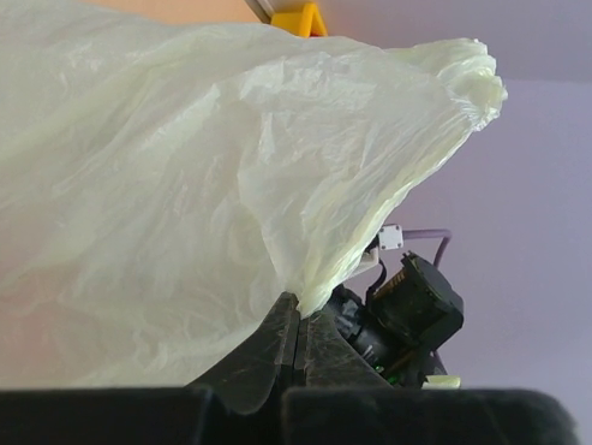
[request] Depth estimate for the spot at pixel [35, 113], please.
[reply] ~0.27 meters.
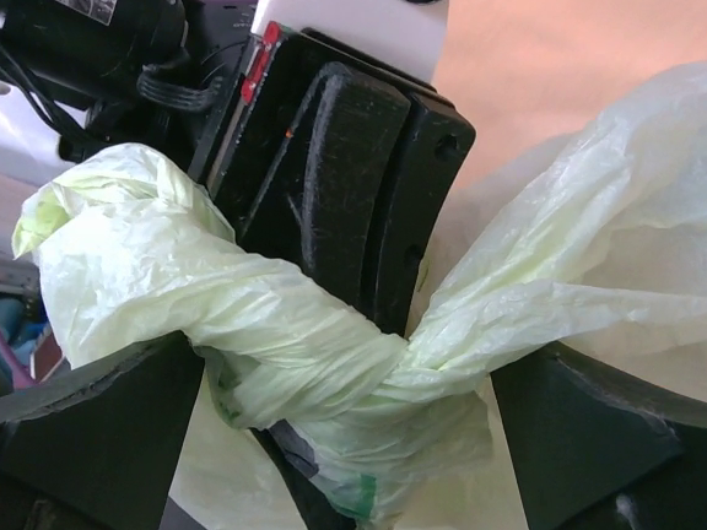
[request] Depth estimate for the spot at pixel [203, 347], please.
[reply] ~0.13 meters.
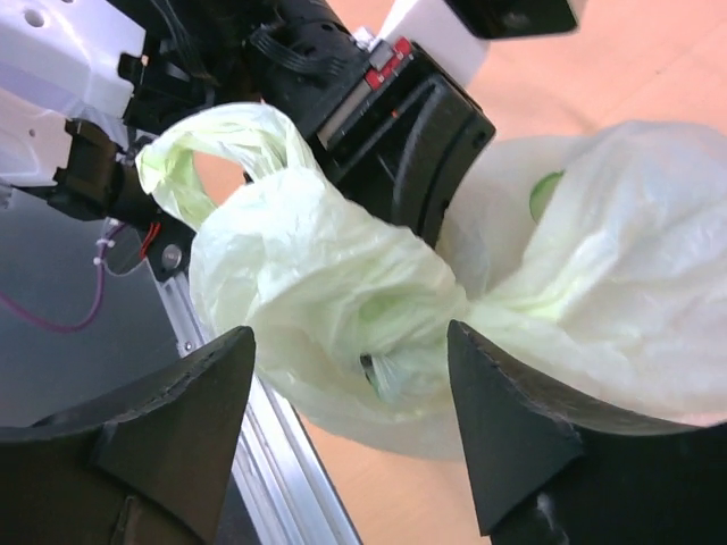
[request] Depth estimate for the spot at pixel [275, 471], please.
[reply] ~0.40 meters.
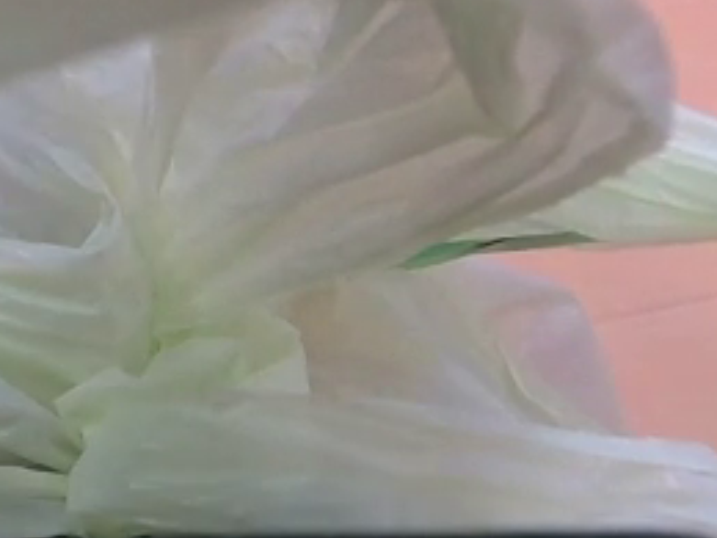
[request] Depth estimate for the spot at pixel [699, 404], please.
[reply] ~0.35 meters.
